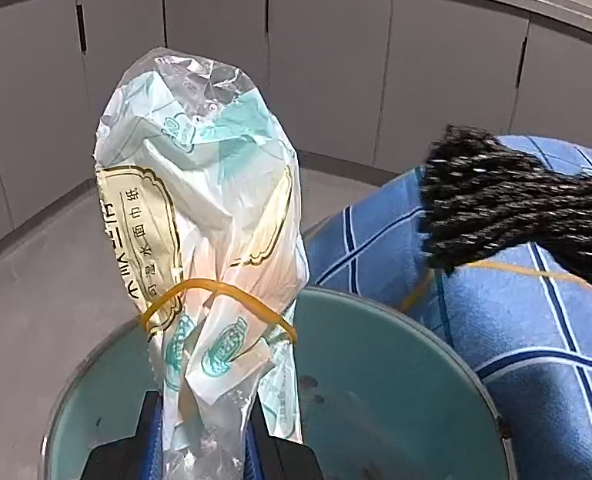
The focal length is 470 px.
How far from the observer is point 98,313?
3.517 ft

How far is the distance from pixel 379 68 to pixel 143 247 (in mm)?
1470

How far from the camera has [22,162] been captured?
1.149 m

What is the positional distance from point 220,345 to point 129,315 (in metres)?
1.048

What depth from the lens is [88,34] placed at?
1243mm

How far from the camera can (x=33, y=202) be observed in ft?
4.042

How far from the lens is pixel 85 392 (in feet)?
0.683

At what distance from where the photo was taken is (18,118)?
42.72 inches

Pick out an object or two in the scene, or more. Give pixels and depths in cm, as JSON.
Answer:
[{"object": "teal bin", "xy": [392, 336], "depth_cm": 26.8}]

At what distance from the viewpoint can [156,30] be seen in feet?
5.125

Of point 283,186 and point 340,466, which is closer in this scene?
point 283,186

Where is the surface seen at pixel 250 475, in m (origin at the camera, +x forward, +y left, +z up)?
(0.086, 0.008, -0.046)

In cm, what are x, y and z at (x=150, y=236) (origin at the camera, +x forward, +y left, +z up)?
(13.4, 4.2, 0.1)

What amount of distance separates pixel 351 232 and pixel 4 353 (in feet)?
2.978

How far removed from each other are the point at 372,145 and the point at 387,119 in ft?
0.359

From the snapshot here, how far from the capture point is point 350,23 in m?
1.404
